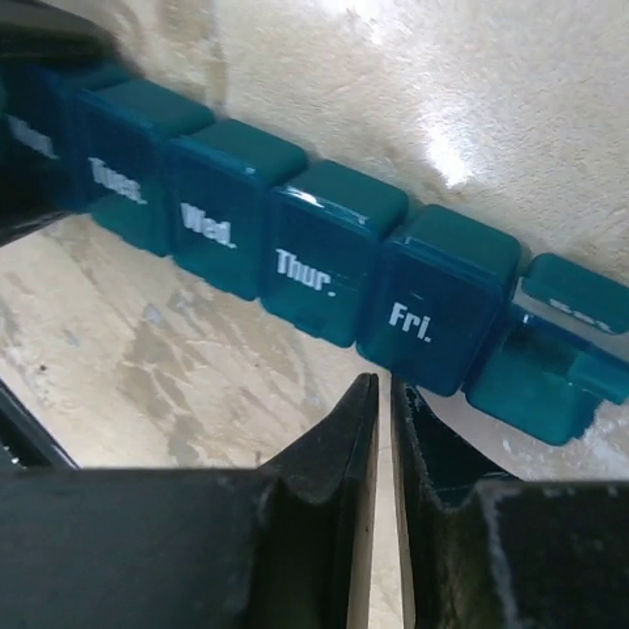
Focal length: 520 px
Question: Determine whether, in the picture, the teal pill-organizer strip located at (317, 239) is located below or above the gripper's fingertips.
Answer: The teal pill-organizer strip located at (317, 239) appears above the gripper's fingertips in the picture.

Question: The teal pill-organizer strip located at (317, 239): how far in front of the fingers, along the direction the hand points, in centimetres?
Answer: Approximately 0.8cm.

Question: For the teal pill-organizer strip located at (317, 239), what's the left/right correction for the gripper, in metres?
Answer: 0.015m to the left, roughly.

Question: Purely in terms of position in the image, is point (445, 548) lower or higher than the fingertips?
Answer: In the image, point (445, 548) appears lower than the fingertips.

